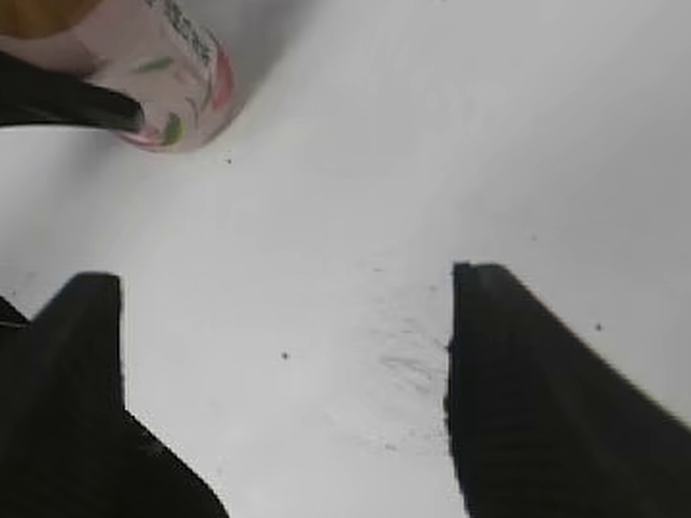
What's the distance from the claw tips to the bottle near column 93, row 6 (cm)?
about 18.8cm

